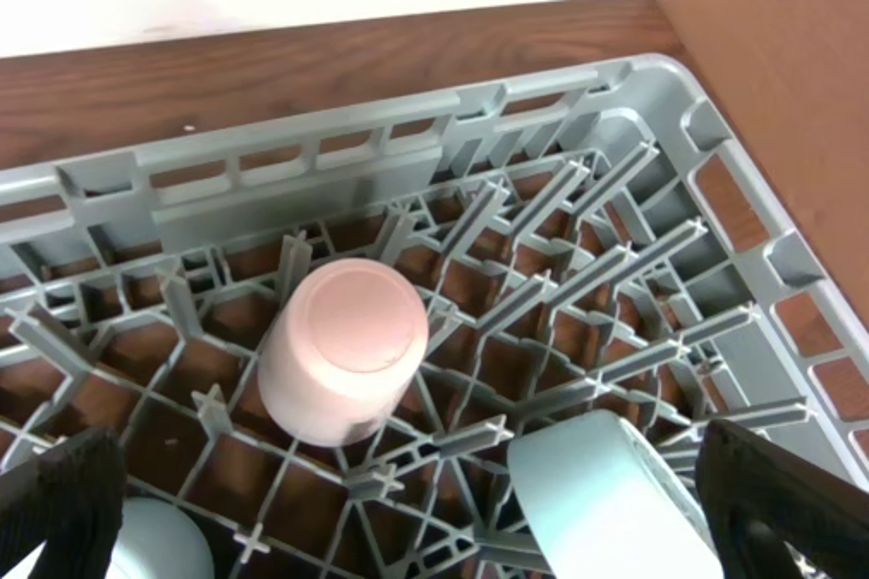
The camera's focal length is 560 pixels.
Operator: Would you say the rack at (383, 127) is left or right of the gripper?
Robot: left
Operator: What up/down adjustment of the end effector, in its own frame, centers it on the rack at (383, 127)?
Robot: 17 mm up
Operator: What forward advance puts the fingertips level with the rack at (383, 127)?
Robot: 218 mm
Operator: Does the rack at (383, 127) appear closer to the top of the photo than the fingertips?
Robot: yes
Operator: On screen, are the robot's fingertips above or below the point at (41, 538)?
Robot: above
